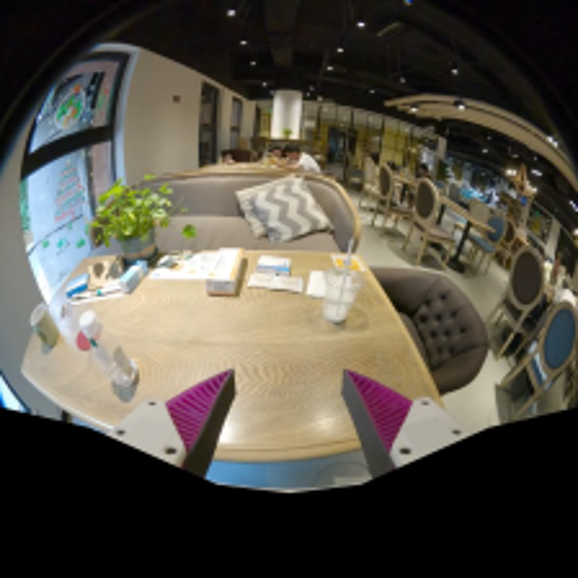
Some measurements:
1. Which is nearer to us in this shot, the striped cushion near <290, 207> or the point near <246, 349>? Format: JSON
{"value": "point near <246, 349>"}
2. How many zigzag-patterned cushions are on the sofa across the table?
There is one zigzag-patterned cushion on the sofa.
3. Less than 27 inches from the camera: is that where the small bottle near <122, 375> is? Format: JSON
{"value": true}
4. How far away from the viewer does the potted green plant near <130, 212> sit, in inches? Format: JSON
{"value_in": 19.6}
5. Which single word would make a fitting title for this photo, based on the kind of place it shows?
Café
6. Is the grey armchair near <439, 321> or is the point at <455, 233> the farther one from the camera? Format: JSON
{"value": "point at <455, 233>"}
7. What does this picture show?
A fisheye view of a café-like room, with two gripper fingers in front of a wooden table that holds a leafy plant, a clear glass with a straw, papers and small boxes, and with a sofa and more chairs beyond it.
